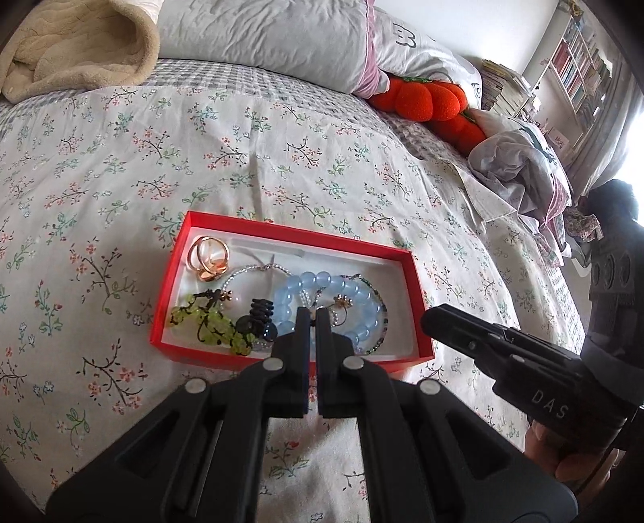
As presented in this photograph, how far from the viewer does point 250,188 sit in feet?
0.88

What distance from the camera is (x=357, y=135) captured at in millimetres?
387

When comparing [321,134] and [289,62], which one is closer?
[321,134]

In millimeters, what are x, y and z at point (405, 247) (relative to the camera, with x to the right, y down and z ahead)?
(113, -7, 285)

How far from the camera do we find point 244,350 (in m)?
0.12

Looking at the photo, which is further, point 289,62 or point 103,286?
point 289,62

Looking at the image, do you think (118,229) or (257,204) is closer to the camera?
(118,229)

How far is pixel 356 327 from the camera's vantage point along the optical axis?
0.16 meters

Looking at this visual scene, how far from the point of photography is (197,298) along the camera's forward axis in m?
0.14

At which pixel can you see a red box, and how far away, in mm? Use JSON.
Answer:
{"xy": [415, 278], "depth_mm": 184}

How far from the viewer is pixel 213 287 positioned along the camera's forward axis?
15.2 cm

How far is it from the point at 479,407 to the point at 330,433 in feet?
0.64

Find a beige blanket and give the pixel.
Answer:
[76,44]

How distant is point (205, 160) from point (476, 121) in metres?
0.89

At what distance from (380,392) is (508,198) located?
28.00 inches

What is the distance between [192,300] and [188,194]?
14.6 centimetres

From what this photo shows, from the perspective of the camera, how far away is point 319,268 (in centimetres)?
18.2

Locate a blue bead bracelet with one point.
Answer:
[353,294]

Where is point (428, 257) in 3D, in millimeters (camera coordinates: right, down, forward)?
(152, 5, 296)

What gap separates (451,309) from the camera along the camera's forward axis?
0.442 feet
